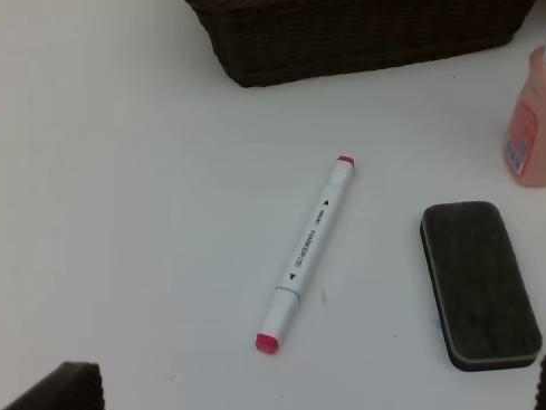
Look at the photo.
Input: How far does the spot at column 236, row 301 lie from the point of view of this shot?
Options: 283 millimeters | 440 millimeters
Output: 440 millimeters
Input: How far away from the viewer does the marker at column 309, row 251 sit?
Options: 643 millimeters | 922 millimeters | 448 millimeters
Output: 448 millimeters
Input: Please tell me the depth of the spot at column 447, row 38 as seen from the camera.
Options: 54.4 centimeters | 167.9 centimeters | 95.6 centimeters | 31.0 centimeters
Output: 54.4 centimeters
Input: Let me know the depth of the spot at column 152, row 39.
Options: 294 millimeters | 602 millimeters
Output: 602 millimeters
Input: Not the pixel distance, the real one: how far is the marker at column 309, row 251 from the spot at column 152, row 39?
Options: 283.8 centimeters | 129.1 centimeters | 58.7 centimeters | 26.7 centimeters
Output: 26.7 centimeters
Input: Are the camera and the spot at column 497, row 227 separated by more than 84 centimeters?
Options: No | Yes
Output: No
